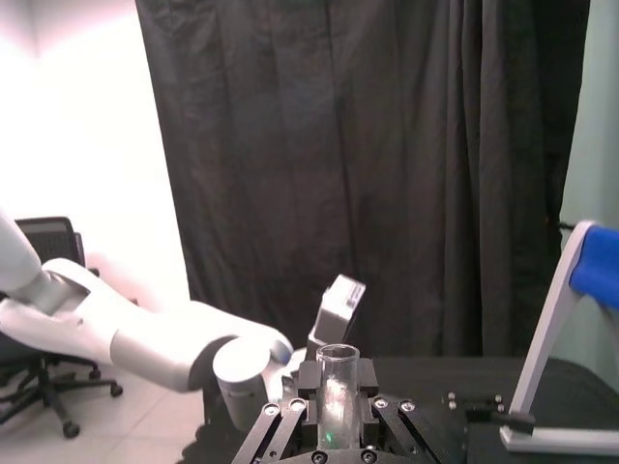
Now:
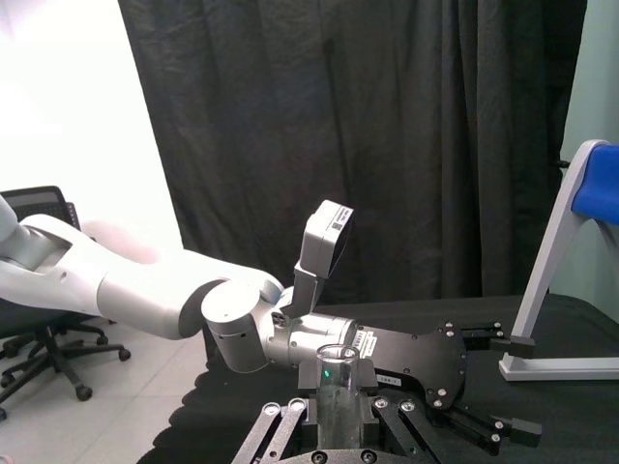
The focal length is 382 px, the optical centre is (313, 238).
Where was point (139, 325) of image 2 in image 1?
[149, 376]
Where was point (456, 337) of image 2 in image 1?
[458, 410]
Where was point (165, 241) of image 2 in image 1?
[168, 276]
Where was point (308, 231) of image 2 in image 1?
[324, 307]
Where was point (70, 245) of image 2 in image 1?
[87, 292]
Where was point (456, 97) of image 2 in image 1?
[459, 159]
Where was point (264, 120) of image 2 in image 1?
[275, 168]
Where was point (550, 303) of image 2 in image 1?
[552, 368]
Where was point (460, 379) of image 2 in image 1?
[463, 453]
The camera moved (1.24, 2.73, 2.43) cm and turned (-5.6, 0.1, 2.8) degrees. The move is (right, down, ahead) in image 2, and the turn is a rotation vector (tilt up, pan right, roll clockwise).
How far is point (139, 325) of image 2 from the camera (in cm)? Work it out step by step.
Match in image 1: (149, 376)
Lens distortion: small
Without the rotation = (149, 376) rotated by (5.6, -0.1, -2.8) degrees = (159, 343)
Shift in x = 159 − 139 = 20 px
Pixels from centre = 159 − 313 = -154 px
Depth = (focal length × move right − pixels from centre × move ahead) ÷ shift = (382 × 1.24 − (-154) × 2.43) ÷ 20 = (473.68 − (-374.22)) ÷ 20 = 847.9 ÷ 20 = 42.4 cm
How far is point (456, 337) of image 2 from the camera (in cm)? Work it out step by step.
Match in image 1: (458, 410)
Lens distortion: small
Without the rotation = (458, 410) rotated by (5.6, -0.1, -2.8) degrees = (459, 360)
Shift in y = 360 − 337 = 23 px
Pixels from centre = 360 − 238 = 122 px
Depth = (focal length × move down − pixels from centre × move ahead) ÷ shift = (382 × 2.73 − 122 × 2.43) ÷ 23 = (1042.86 − 296.46) ÷ 23 = 746.4 ÷ 23 = 32.5 cm
